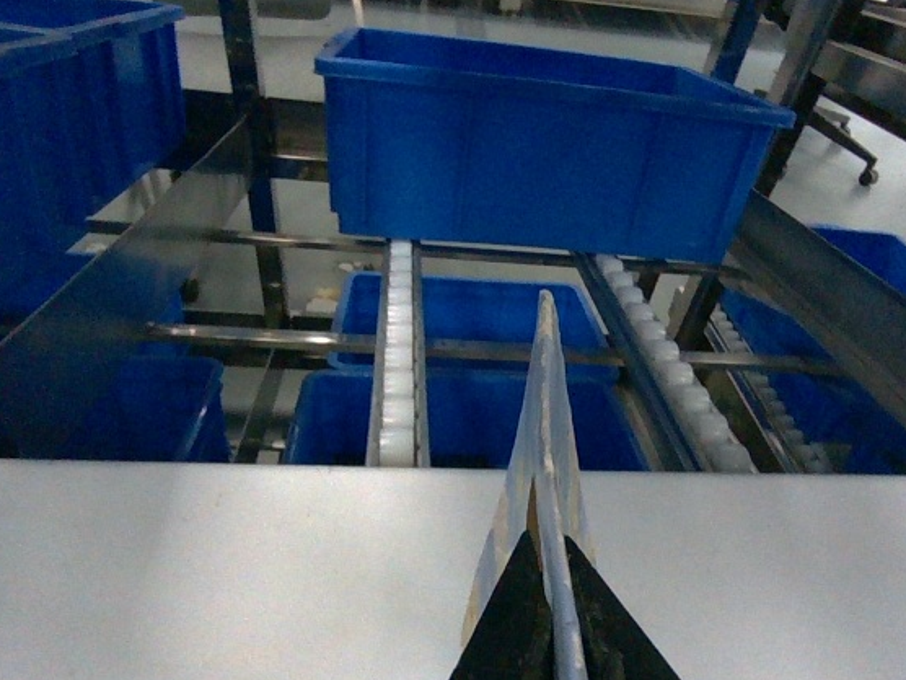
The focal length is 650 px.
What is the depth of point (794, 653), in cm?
28.5
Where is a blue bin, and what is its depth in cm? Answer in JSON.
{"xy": [463, 141], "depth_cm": 62.8}
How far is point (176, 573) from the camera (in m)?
0.276
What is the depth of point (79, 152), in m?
0.586
